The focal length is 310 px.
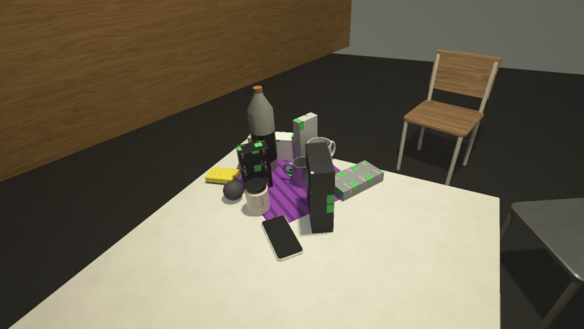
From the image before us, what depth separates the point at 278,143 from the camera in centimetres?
117.9

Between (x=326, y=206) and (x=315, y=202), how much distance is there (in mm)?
35

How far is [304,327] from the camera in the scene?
26.43 inches

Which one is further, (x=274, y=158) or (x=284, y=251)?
(x=274, y=158)

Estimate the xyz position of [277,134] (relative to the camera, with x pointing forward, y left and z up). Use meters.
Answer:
(1.204, 0.054, 0.118)

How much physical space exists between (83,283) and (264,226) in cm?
48.6

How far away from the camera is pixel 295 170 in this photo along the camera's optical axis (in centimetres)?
103.4

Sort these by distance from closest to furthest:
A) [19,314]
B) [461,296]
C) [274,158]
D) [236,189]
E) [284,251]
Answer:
1. [461,296]
2. [284,251]
3. [236,189]
4. [274,158]
5. [19,314]

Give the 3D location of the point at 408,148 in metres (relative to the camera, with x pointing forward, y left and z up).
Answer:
(2.757, -1.039, 0.142)

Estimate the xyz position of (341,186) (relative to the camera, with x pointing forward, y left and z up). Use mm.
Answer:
(1002, -159, -71)

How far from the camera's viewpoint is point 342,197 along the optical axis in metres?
0.99

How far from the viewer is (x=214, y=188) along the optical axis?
109.2 cm

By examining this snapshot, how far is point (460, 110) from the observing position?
2.29 meters

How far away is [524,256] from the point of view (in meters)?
1.76

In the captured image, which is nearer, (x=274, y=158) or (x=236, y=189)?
(x=236, y=189)

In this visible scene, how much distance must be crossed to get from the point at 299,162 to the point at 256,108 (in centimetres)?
23.8

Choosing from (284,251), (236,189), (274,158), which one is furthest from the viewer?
(274,158)

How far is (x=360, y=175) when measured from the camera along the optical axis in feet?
3.42

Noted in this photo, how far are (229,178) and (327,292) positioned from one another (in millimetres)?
531

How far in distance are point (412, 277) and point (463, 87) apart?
1963 millimetres

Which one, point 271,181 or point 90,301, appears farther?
point 271,181

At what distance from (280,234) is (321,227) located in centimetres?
11.9

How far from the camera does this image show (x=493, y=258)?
790 mm
